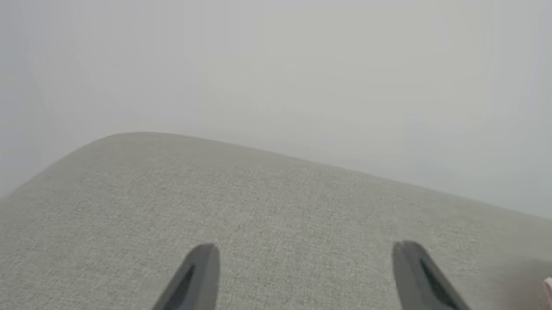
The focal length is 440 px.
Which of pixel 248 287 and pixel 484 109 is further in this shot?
pixel 484 109

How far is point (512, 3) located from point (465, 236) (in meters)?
0.319

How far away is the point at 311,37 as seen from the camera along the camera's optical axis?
59.0 centimetres

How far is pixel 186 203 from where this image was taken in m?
0.381

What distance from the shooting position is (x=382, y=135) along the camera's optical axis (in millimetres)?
630

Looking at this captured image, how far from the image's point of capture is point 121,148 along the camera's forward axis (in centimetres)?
47.9

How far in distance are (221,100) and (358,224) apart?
1.155ft

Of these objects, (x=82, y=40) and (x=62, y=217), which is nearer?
(x=62, y=217)

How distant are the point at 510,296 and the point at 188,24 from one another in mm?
512

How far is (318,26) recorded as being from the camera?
582 mm

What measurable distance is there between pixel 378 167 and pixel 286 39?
0.750 ft

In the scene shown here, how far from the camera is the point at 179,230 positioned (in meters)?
0.341

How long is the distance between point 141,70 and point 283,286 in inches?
18.77

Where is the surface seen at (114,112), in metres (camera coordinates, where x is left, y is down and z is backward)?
(0.255, -0.065, -0.721)

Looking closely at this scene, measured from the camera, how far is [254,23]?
1.962ft

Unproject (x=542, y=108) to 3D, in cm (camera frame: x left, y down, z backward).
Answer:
(-36.2, -6.4, -57.2)

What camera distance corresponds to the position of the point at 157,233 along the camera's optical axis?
1.099 feet

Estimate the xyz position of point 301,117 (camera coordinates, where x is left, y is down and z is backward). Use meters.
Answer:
(-0.038, -0.054, -0.644)

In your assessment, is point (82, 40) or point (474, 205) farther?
point (82, 40)

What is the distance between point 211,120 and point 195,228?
0.355 metres

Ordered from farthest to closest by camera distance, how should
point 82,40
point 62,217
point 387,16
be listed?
1. point 82,40
2. point 387,16
3. point 62,217

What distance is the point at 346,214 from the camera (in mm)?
388

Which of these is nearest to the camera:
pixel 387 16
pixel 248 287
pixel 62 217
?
pixel 248 287
